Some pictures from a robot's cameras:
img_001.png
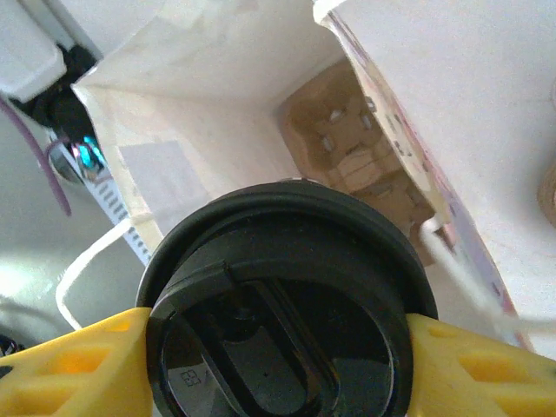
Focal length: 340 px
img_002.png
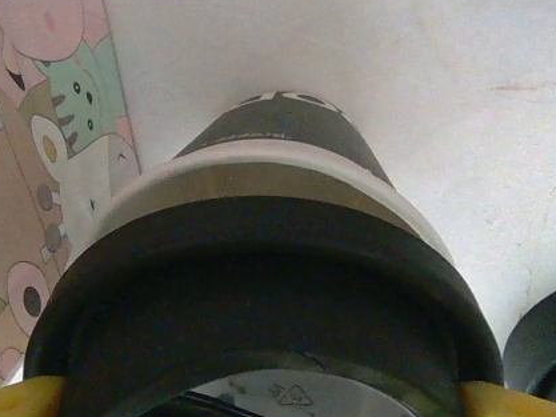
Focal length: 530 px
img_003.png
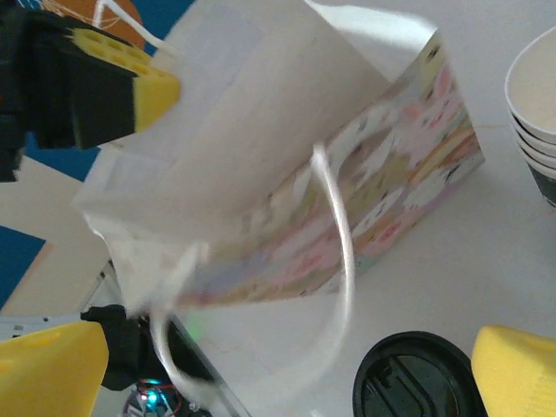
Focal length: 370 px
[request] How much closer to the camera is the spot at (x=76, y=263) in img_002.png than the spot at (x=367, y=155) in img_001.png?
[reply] 29.7 cm.
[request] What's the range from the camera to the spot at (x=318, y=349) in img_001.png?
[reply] 8.1 cm.
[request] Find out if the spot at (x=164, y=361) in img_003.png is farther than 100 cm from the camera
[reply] Nope.
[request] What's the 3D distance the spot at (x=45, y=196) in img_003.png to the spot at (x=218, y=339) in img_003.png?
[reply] 40.0 cm.
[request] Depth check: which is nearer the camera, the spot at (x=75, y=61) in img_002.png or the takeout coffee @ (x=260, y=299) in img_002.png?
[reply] The takeout coffee @ (x=260, y=299) in img_002.png.
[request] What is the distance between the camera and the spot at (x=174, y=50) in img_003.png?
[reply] 22.0 cm.
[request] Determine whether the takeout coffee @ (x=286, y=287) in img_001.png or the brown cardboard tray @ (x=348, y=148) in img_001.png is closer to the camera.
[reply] The takeout coffee.
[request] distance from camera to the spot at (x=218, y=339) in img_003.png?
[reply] 50.9 cm.
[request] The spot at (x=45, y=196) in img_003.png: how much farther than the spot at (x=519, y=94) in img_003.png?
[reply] 40.0 cm.
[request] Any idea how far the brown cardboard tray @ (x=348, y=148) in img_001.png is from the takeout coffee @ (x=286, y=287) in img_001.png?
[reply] 32.7 cm.
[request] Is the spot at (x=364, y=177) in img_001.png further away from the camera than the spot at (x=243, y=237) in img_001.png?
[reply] Yep.
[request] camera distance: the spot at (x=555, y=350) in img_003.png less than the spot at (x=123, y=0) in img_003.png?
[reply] Yep.
